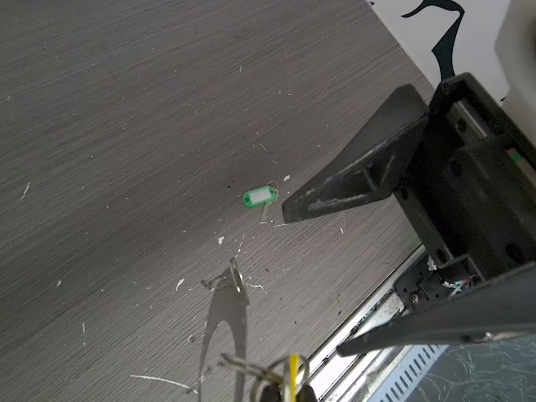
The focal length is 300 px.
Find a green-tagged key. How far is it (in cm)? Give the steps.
Position in the image: (260, 195)
Endpoints: (243, 200), (276, 191)
Size in pixels = √((276 − 243)² + (200 − 191)²) = 34 px
Actual size ≈ 5.0 cm
Depth = focal length × actual size / size in pixels = 300 × 5.0 / 34 = 44.1 cm
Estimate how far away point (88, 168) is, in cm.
39.6
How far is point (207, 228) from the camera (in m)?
0.416
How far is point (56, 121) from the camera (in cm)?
40.1
